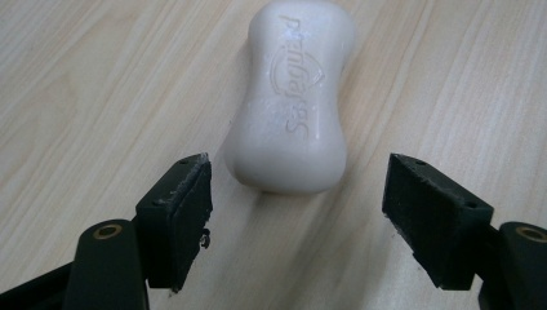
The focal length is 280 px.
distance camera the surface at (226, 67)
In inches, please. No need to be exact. 6 inches
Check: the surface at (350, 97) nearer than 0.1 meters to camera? No
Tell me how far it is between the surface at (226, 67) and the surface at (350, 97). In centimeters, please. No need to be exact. 7 centimeters
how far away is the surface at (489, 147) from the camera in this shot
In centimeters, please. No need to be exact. 13 centimeters
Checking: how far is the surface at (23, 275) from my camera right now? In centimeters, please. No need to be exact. 14 centimeters
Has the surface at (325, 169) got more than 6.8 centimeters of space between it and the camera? Yes
